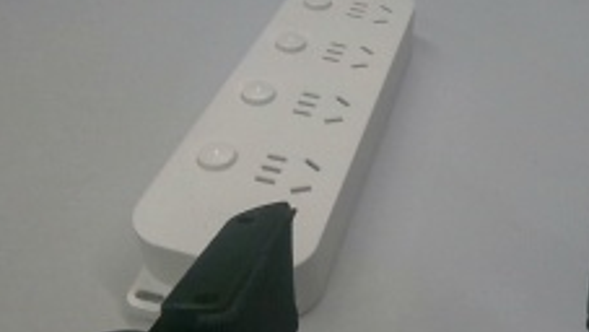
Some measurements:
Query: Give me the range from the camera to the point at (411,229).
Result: From where the picture was taken, the point at (411,229) is about 239 mm away.
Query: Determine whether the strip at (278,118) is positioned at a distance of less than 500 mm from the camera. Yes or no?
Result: Yes.
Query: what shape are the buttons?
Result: They're round.
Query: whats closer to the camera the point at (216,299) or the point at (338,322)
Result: For the point at (216,299) versus the point at (338,322), closer to the camera is the point at (216,299).
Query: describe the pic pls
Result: A white power strip with a row of buttons and sockets lies on a plain grey surface, with a dark green gripper finger in front of its near end.
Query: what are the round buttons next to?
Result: Each visible round button sits next to a group of socket slots.
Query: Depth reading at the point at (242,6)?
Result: The point at (242,6) appears at a camera distance of 370 mm.
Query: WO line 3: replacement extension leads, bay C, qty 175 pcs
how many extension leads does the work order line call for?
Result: It calls for 175 pcs.
